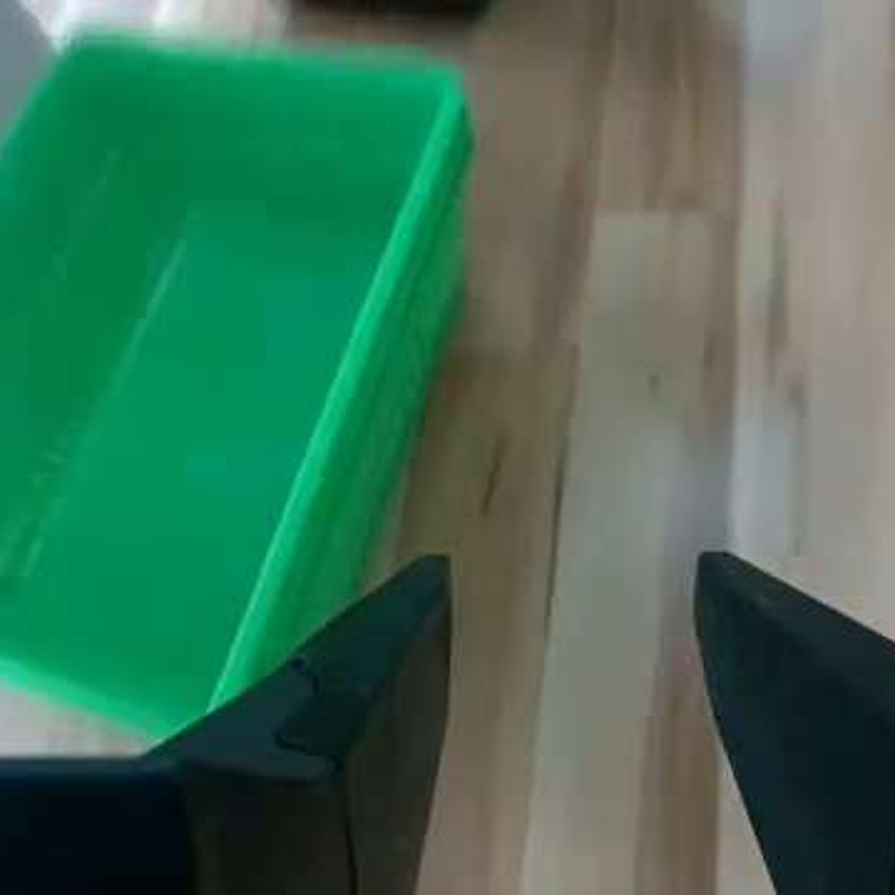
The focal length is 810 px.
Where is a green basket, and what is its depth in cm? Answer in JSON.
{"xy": [88, 513], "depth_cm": 24.1}
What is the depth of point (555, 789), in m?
0.197
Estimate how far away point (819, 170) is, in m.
0.248
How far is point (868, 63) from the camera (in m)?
0.259
